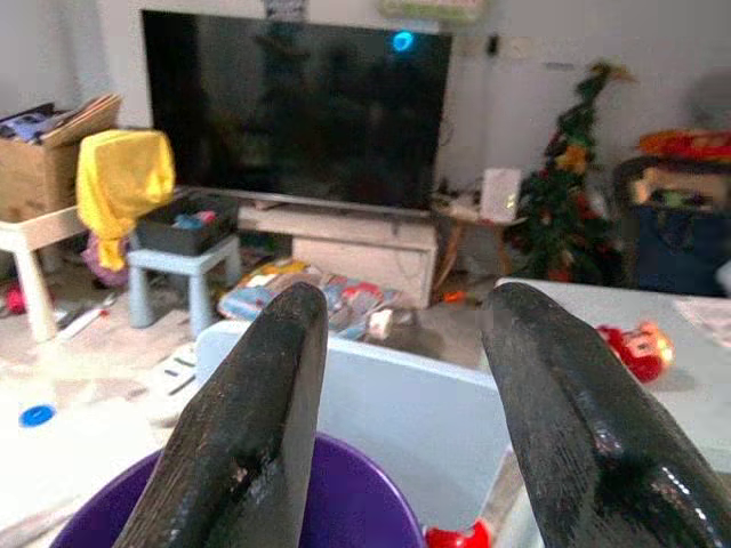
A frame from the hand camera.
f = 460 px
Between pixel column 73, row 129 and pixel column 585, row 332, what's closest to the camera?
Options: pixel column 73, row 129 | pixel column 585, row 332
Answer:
pixel column 585, row 332
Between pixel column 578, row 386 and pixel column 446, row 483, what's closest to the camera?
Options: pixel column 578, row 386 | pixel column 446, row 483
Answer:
pixel column 578, row 386
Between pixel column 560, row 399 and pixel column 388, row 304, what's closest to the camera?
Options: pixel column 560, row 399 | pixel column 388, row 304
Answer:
pixel column 560, row 399
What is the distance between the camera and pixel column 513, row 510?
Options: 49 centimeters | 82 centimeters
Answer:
82 centimeters
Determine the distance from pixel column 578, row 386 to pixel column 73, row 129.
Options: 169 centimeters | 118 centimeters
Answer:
169 centimeters
